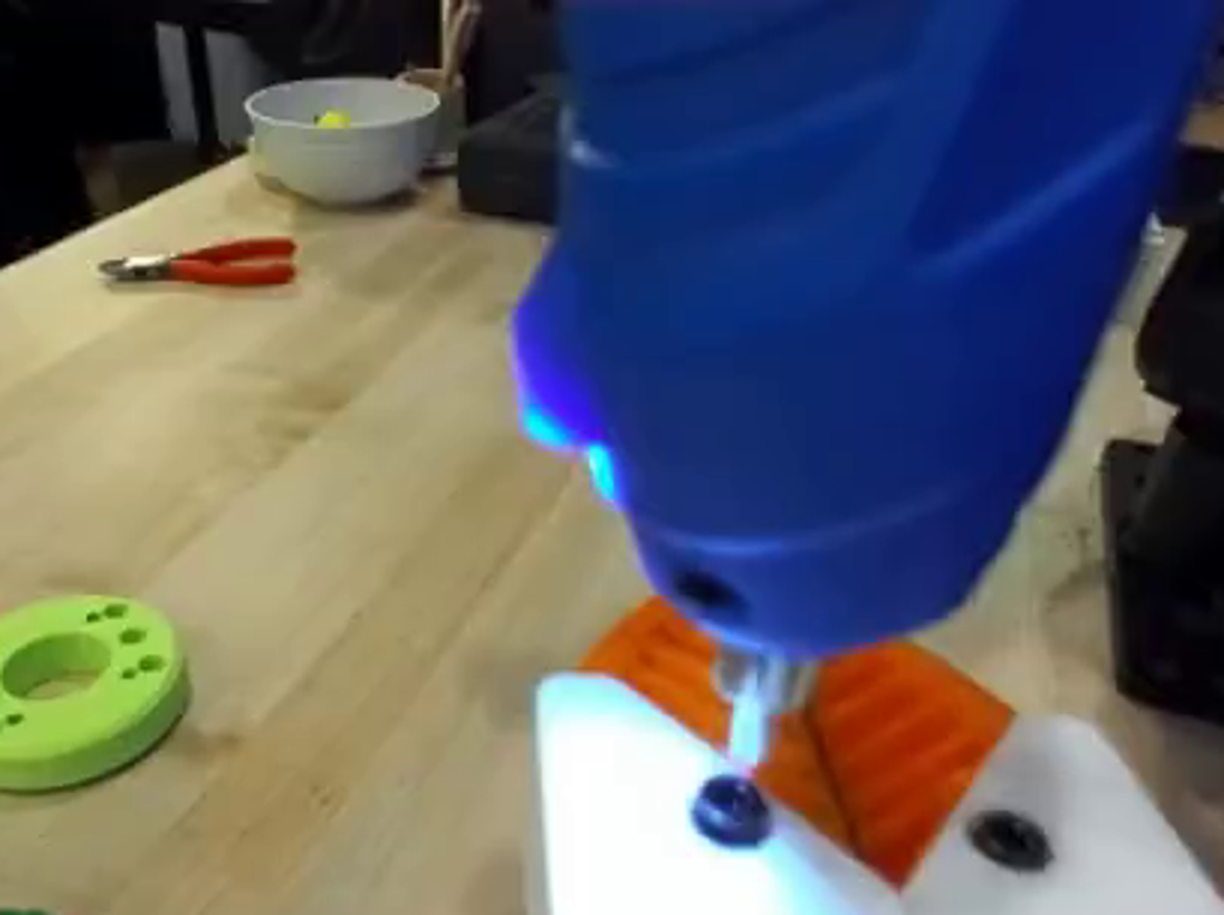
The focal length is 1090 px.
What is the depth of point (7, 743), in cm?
36.6
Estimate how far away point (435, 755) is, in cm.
38.9
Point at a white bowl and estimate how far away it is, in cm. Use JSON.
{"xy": [345, 165], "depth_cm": 82.3}
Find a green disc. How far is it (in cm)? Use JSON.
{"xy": [58, 689], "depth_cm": 40.9}
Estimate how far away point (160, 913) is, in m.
0.335
